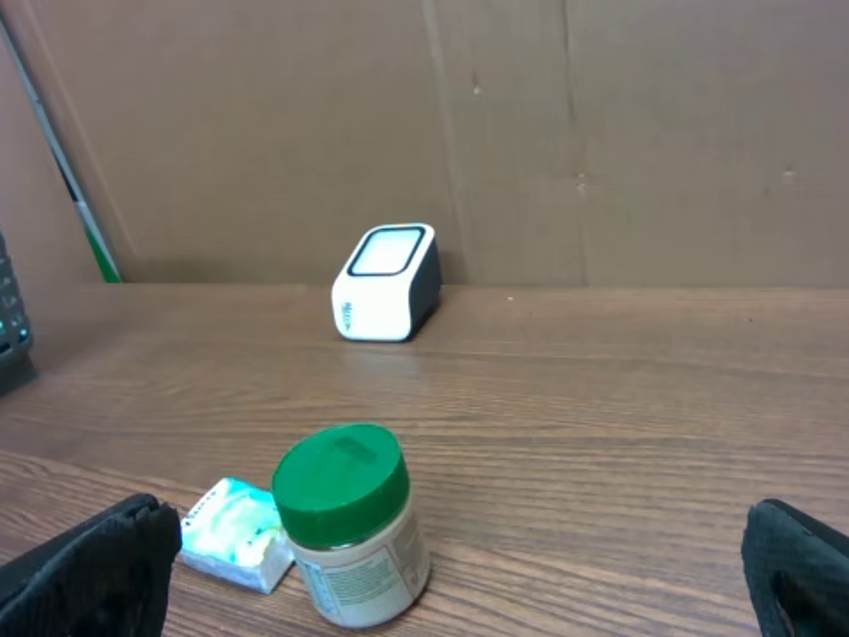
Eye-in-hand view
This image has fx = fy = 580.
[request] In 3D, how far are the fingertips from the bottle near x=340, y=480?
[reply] 19.4 centimeters
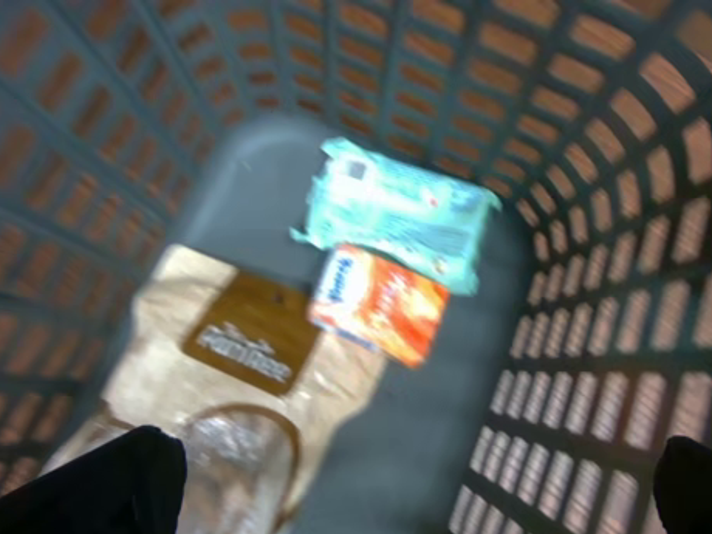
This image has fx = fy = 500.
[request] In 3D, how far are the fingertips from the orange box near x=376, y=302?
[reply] 21.2 centimeters
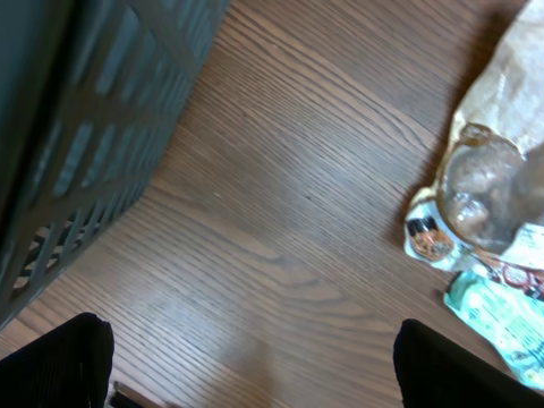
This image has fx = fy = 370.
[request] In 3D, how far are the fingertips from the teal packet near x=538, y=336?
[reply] 33.6 centimeters
